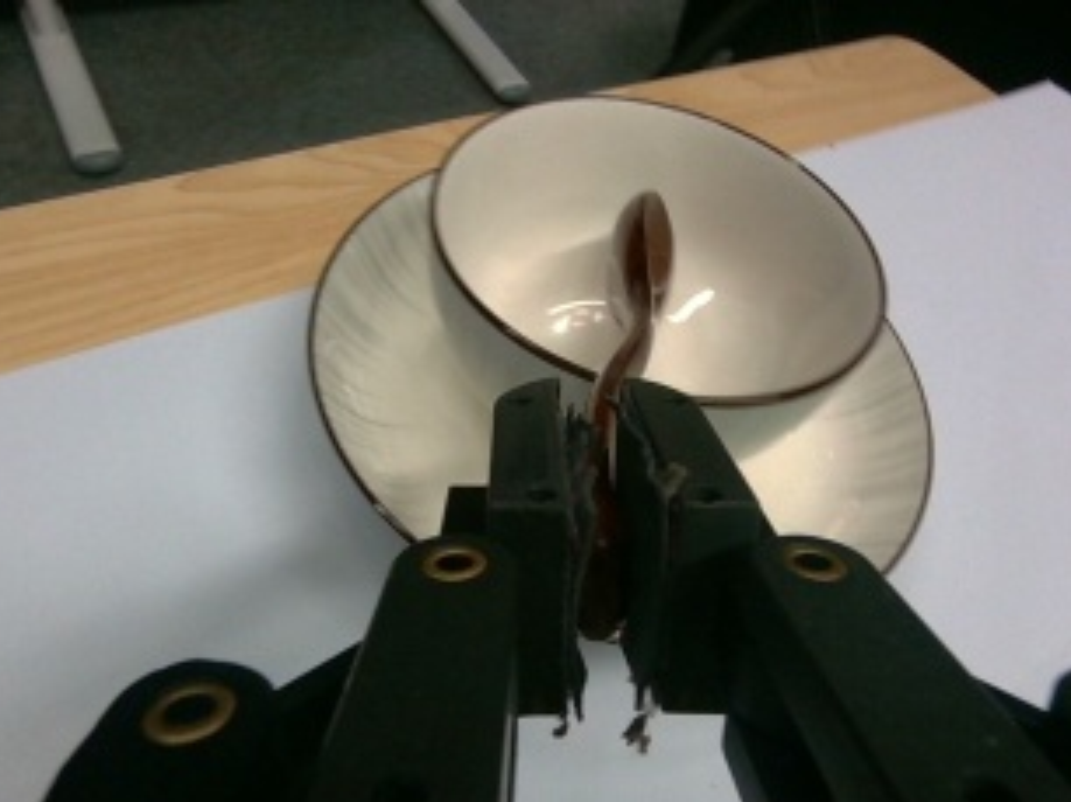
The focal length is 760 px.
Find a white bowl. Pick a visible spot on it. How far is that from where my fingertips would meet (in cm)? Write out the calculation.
Where the fingertips would meet: at (586, 434), depth ≈ 11.2 cm
White bowl: at (771, 309), depth ≈ 21.5 cm
Ahead = object depth - fingertip depth = 21.5 - 11.2 = 10.3 cm
Right of the fingertips ≈ 6.2 cm
Down from the fingertips ≈ -3.3 cm
Distance = √(ahead² + right² + down²) = √(10.3² + 6.2² + (-3.3)²) = 12.5 cm
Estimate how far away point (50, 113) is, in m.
1.254
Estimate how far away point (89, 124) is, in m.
1.195
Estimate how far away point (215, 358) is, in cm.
23.0
